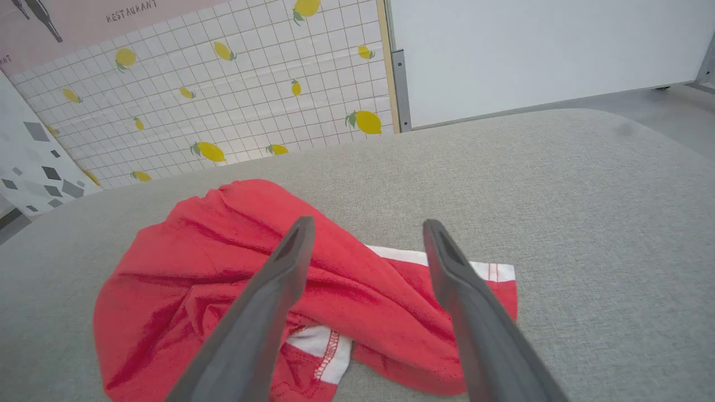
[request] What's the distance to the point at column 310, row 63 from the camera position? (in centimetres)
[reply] 81.8
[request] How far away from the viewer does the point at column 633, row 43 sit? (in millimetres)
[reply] 872
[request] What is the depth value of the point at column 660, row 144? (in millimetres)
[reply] 294
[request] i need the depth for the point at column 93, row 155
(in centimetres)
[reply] 103.1
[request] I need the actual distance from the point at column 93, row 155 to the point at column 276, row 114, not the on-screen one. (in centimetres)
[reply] 77.2
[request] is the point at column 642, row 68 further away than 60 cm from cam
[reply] Yes.
